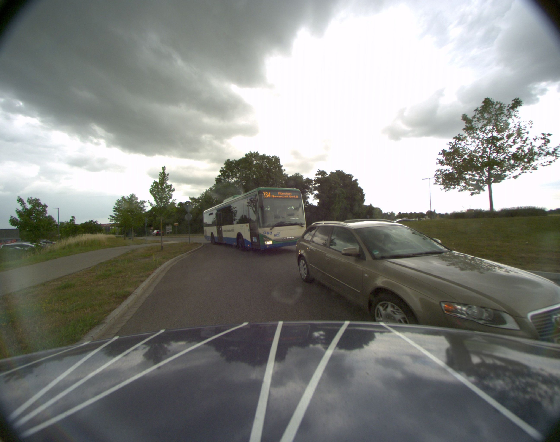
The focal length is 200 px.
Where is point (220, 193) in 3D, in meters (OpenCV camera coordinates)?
(-12.08, -5.98, 39.39)

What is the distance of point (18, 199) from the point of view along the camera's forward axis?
64.9 ft

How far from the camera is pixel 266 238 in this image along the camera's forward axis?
8290 millimetres

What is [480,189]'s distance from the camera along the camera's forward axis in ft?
39.1

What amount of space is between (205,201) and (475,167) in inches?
2019

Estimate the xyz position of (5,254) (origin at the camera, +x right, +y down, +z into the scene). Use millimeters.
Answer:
(-20992, 2410, 14990)

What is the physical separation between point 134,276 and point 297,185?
128 ft

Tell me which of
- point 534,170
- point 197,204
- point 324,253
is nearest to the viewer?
point 324,253

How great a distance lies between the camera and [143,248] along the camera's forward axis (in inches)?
631

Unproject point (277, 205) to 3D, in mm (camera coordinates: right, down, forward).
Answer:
(-160, -805, 9058)

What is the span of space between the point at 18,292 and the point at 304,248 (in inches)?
302

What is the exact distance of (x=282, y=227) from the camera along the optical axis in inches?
354

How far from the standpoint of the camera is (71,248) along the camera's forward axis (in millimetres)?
16397

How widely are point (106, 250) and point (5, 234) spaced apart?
204 feet

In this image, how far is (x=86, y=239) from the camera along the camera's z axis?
693 inches

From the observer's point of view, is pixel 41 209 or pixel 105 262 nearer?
pixel 105 262

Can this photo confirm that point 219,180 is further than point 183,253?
Yes

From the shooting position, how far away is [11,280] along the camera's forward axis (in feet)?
22.0

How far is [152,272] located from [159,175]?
7.67 meters

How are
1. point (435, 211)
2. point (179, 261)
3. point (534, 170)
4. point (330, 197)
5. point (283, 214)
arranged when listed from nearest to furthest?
point (179, 261)
point (283, 214)
point (534, 170)
point (435, 211)
point (330, 197)

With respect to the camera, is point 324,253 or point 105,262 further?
point 105,262

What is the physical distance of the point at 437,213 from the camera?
101 feet

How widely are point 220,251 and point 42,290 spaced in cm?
735
